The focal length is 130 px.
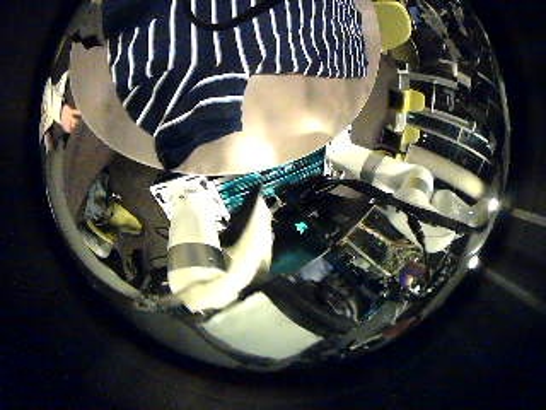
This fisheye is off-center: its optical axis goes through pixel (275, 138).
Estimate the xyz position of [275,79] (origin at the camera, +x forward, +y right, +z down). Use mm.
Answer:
(192, 1, -92)

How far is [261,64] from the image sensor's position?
0.16 metres

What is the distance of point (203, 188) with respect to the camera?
0.23 m

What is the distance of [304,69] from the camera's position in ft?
0.65

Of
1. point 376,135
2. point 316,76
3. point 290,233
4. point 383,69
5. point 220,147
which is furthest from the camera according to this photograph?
point 376,135

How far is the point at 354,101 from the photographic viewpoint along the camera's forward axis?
0.30 metres

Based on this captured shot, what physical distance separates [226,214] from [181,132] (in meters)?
0.25

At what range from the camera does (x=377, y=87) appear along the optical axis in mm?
1733

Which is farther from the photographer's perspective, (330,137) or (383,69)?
(383,69)

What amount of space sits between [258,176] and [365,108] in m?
2.05

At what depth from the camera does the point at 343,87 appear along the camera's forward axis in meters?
0.27

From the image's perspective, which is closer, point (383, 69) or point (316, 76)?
point (316, 76)

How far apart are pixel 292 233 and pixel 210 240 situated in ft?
0.69

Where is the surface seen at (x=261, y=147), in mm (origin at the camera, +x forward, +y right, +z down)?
(215, -22, 16)

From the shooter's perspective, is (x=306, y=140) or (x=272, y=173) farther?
(x=272, y=173)

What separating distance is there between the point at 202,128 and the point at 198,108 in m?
0.02

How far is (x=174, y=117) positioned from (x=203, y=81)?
0.180 ft

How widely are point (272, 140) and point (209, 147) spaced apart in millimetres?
102

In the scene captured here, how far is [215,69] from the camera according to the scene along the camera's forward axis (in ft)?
0.44

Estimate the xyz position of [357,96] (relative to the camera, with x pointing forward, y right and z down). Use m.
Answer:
(0.307, 0.226, -0.114)

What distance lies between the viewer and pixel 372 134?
202.5 cm

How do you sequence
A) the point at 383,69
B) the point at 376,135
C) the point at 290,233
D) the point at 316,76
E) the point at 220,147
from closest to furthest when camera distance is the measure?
the point at 220,147
the point at 316,76
the point at 290,233
the point at 383,69
the point at 376,135

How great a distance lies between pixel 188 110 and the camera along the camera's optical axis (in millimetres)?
130
